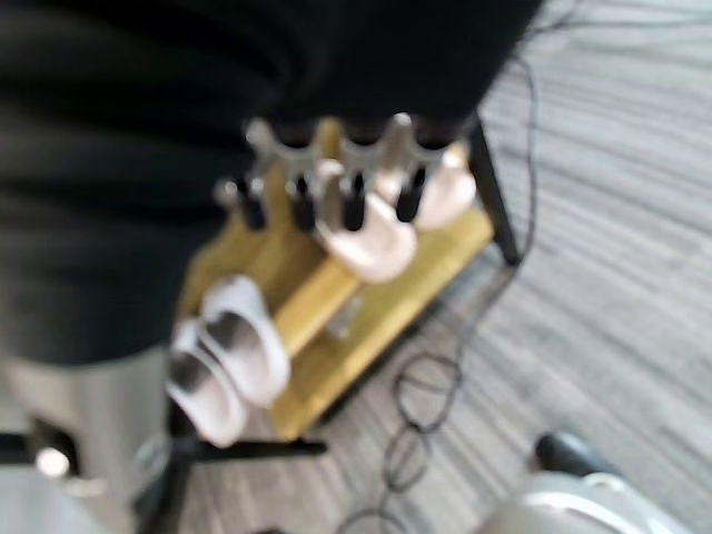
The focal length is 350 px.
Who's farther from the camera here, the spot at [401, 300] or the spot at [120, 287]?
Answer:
That would be the spot at [401, 300].
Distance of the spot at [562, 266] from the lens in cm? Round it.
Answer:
Close to 65 cm.
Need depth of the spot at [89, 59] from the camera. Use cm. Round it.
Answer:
4 cm, roughly.
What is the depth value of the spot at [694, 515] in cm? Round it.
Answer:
Around 44 cm.
